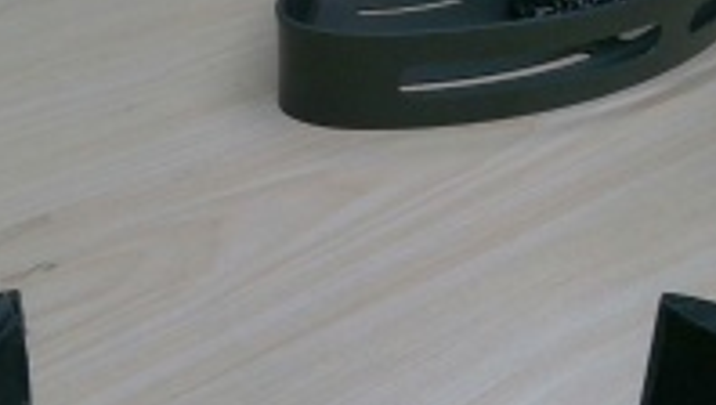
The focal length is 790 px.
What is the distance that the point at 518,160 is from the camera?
30.6 cm

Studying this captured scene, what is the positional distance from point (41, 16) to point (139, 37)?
0.214 ft

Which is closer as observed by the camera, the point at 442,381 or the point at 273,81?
the point at 442,381

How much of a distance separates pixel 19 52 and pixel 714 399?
369 mm

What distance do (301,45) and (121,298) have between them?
0.127 meters

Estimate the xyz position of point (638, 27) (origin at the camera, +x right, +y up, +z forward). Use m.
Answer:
(0.112, 0.070, 0.342)

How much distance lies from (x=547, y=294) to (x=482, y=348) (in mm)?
32

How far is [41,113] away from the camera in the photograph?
13.09 inches

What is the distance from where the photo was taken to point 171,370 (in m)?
0.220

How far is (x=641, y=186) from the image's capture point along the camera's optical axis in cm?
29.5

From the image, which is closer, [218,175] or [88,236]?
[88,236]

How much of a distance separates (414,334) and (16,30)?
0.285 metres

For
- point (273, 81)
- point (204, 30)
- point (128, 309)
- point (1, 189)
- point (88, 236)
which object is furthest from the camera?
point (204, 30)

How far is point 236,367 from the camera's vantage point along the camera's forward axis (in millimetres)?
221

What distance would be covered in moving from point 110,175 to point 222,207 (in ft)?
0.166

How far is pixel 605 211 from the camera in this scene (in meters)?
0.283

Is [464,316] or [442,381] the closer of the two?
[442,381]

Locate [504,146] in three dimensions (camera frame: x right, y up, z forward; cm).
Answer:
(5.5, 2.1, 31.4)

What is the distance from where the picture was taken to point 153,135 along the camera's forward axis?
1.047 feet

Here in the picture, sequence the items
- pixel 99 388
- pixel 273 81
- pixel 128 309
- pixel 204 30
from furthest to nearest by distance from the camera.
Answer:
pixel 204 30
pixel 273 81
pixel 128 309
pixel 99 388

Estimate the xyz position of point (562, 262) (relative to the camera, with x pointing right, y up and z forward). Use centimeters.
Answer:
(6.5, -2.0, 26.0)

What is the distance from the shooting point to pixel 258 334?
0.232 m

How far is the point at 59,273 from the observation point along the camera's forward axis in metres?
0.252
